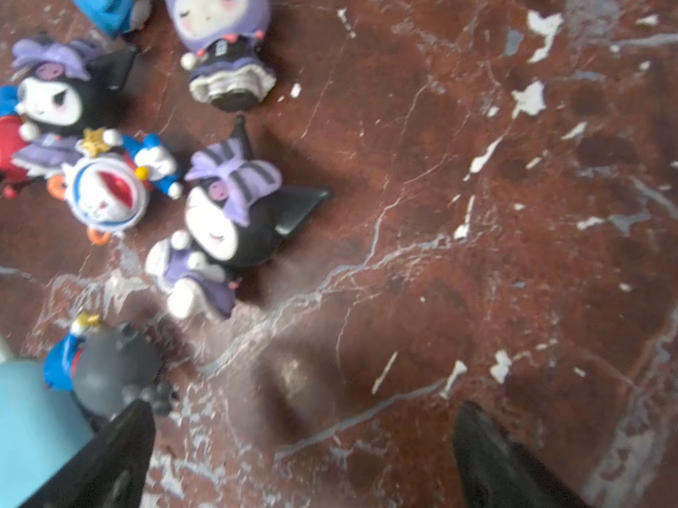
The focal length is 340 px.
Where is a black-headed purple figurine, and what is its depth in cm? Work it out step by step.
Position in the image: (242, 214)
Endpoints: (166, 290), (271, 164)
Apparent span = sqrt((271 - 166)**2 + (290 - 164)**2) = 164 px
True span ~ 5.4 cm
Depth = focal length * true span / apparent span = 340 * 5.4 / 164 = 11.2 cm
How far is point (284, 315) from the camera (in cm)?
13.0
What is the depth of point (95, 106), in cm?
14.9
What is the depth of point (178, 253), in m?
0.118
